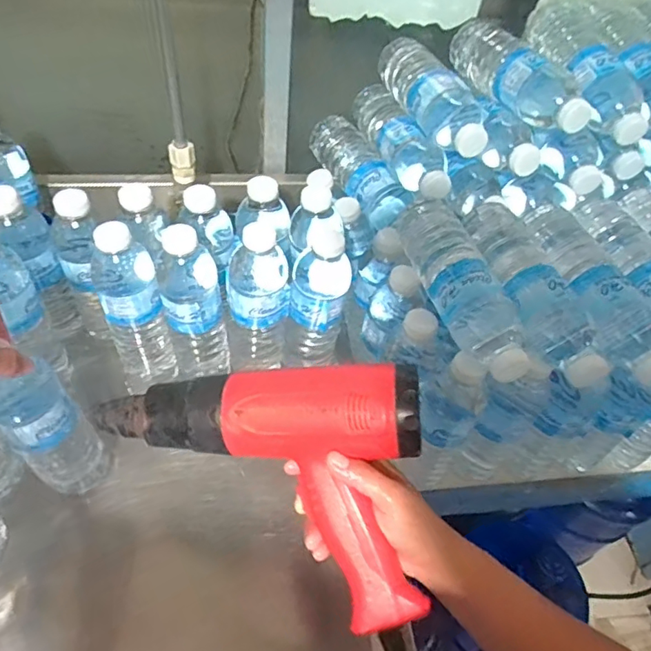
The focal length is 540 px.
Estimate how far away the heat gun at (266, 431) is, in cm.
44.7
